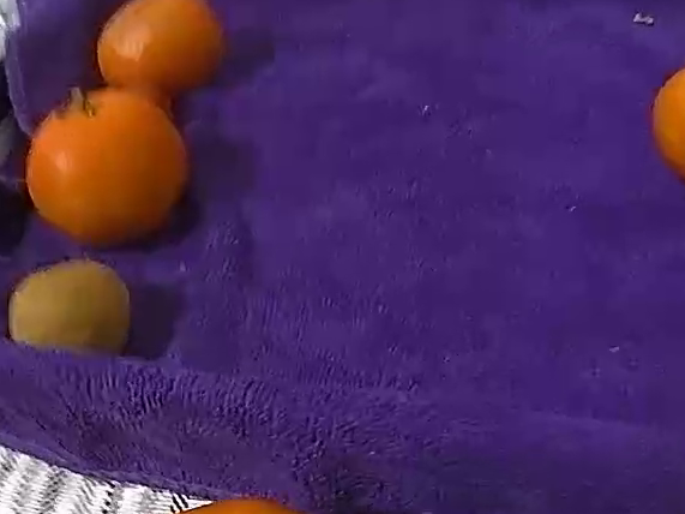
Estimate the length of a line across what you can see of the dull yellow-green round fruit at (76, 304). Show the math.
Actual size: about 2.8 cm
Opposite edges: (8, 298), (131, 310)
Apparent size = sqrt((131 - 8)^2 + (310 - 298)^2) = 124 px
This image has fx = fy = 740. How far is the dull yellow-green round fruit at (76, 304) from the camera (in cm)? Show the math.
Distance from the camera = focal length * actual size / apparent size = 740 * 2.8 / 124 = 16.7 cm
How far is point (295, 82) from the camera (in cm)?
21.7
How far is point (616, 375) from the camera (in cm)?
13.6
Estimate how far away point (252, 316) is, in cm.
16.7
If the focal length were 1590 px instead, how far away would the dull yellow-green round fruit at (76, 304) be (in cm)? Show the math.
Distance from the camera = focal length * actual size / apparent size = 1590 * 2.8 / 124 = 35.9 cm
